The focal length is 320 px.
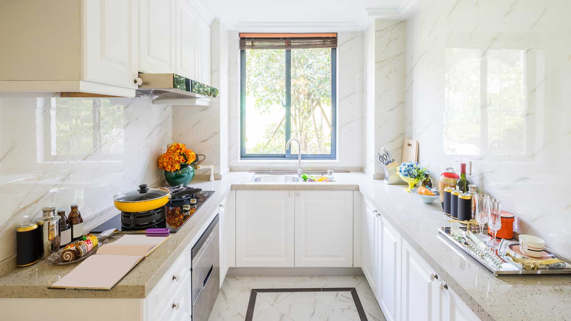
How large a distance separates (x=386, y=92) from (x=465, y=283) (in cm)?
224

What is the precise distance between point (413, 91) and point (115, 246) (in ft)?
8.53

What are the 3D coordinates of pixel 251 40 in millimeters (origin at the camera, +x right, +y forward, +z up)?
(-368, 3480, 1316)

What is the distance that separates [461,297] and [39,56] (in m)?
1.73

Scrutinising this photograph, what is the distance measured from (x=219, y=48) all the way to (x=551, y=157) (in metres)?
2.64

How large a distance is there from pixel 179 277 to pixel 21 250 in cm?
63

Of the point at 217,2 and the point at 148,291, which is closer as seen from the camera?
the point at 148,291

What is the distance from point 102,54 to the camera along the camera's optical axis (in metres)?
1.29

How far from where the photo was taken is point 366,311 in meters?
2.34

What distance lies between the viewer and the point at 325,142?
365 centimetres

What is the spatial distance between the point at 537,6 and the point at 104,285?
6.96 feet

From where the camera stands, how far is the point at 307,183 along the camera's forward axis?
278cm

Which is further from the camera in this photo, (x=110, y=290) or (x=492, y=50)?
(x=492, y=50)

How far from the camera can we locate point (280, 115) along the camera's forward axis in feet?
11.9

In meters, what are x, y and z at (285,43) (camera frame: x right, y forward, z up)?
(0.00, 3.49, 1.28)

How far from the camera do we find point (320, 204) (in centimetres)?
276

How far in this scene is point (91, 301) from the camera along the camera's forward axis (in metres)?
1.13

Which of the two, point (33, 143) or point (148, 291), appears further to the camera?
point (33, 143)

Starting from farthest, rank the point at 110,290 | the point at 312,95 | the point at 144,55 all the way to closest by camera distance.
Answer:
1. the point at 312,95
2. the point at 144,55
3. the point at 110,290

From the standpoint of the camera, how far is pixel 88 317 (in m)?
1.14

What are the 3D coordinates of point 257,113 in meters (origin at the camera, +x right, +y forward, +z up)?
(-0.31, 3.62, 0.54)

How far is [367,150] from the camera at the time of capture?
3.37 m

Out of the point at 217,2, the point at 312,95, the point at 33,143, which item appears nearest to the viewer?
the point at 33,143
